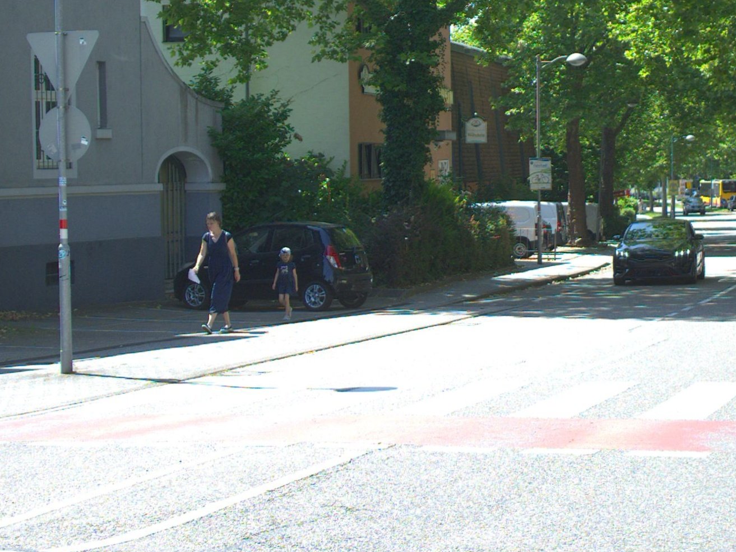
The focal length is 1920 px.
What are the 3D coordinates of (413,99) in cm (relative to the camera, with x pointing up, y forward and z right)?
(368, 4016, 95)

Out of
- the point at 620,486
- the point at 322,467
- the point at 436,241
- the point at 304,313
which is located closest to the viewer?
the point at 620,486

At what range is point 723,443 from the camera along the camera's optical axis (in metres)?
12.7

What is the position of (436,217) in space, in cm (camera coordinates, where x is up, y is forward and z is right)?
(117, 3868, 138)

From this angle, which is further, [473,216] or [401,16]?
[473,216]

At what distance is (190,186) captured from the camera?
37.5 metres

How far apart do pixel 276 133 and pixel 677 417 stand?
78.7ft

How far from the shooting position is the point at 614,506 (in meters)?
10.1

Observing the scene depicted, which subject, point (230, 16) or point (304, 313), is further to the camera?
point (230, 16)

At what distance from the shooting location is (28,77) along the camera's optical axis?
32300 mm

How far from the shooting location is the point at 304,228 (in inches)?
1372

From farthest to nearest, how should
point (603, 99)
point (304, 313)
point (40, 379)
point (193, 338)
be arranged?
point (603, 99) → point (304, 313) → point (193, 338) → point (40, 379)

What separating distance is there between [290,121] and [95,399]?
22010 mm

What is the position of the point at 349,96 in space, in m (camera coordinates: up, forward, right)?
(4.30, 46.40, -0.44)

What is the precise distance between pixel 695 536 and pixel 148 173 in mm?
26977

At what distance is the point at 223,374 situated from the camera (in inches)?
780

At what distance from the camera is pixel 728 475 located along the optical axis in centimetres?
1111

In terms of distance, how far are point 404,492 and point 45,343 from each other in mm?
15721

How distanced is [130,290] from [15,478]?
23028mm

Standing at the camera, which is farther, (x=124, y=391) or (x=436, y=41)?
(x=436, y=41)

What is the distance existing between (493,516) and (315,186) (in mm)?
27896

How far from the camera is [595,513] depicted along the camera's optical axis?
9.83 m

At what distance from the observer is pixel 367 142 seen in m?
46.4
